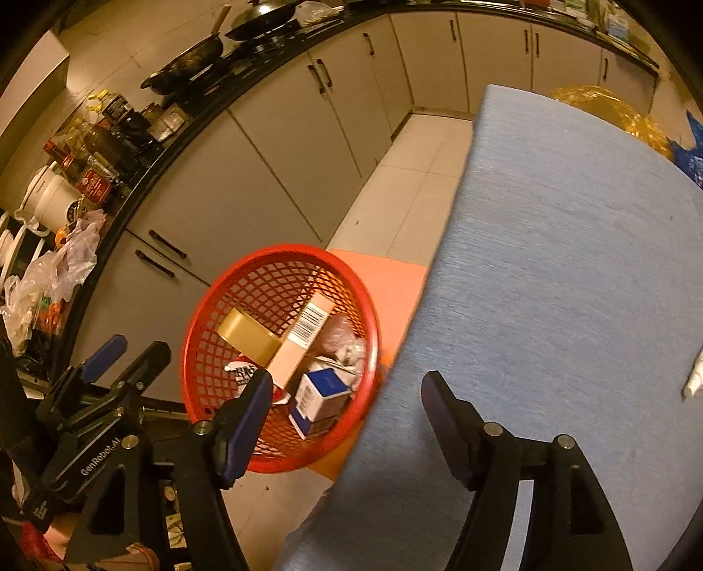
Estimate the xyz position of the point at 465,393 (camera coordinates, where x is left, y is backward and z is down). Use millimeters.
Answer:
(-81, -163, 62)

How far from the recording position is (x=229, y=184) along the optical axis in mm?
635

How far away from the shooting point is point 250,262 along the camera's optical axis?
10.45 inches

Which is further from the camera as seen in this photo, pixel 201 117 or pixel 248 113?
pixel 248 113

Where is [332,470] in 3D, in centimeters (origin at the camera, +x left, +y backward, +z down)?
(1.9, -31.8, 23.1)

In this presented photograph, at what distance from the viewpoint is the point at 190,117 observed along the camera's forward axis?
1.544ft

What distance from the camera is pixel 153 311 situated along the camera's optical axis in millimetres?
561

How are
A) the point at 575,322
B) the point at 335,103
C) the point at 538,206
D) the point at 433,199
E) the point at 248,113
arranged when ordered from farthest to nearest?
1. the point at 433,199
2. the point at 335,103
3. the point at 248,113
4. the point at 538,206
5. the point at 575,322

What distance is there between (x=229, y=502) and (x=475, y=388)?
4.014 ft

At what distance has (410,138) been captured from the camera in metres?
1.306

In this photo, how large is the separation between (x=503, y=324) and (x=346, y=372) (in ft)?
0.523

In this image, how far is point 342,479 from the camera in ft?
0.534

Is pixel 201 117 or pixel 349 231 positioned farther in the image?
pixel 349 231

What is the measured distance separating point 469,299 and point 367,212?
107.9 cm

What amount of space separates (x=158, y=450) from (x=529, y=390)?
208 millimetres

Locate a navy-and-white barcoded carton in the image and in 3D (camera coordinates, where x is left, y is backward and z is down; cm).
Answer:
[322, 390], at (2.3, -24.6, 8.4)

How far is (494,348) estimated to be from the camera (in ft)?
0.551

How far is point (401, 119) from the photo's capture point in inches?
50.95

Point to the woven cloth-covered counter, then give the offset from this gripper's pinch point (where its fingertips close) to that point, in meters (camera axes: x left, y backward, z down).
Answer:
(571, 263), offset (-0.189, -0.038, -0.069)
